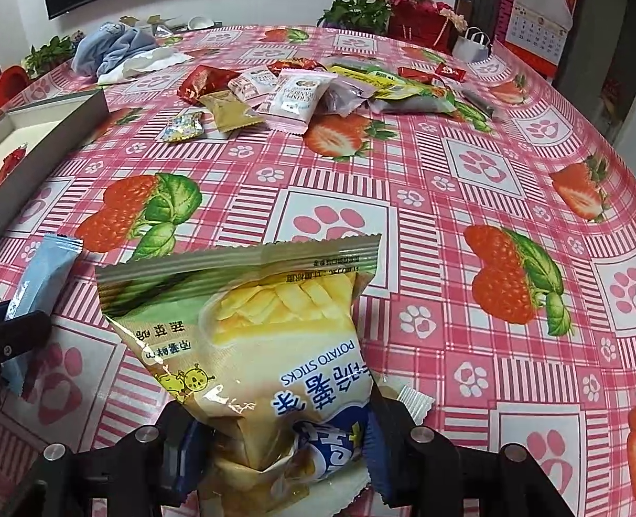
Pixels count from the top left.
Range to point (x=37, y=228), in millimetres?
About 175 mm
What depth would a depth sensor at the camera report for point (x=277, y=40), in millimetres?
About 481 mm
the depth at point (x=165, y=157), in millimetres?
About 229 mm
Point (x=471, y=505) from point (x=353, y=121), distance, in millimetres?
About 293 mm
